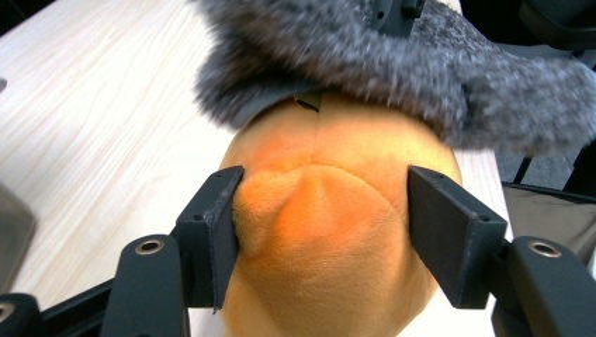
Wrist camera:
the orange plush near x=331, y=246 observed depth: 3 in
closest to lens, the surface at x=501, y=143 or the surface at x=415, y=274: The surface at x=415, y=274
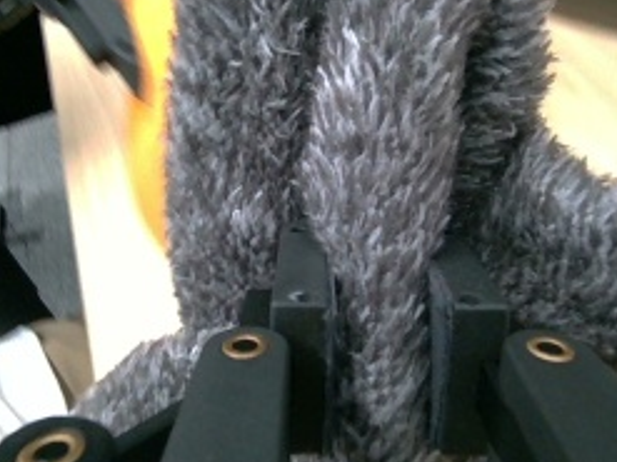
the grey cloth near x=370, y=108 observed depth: 3 in
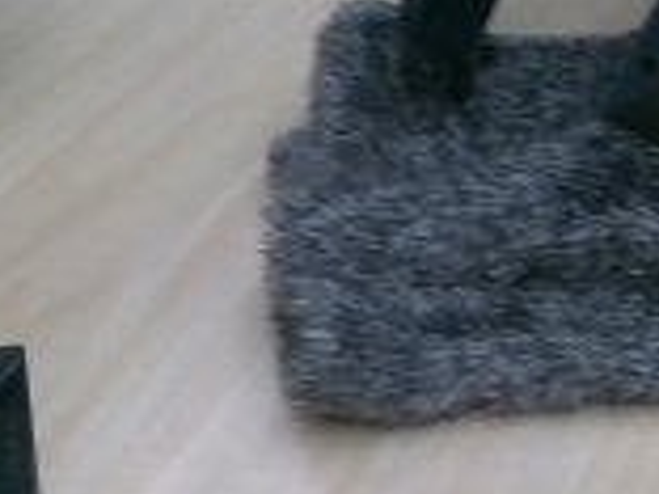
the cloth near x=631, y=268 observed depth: 8 in
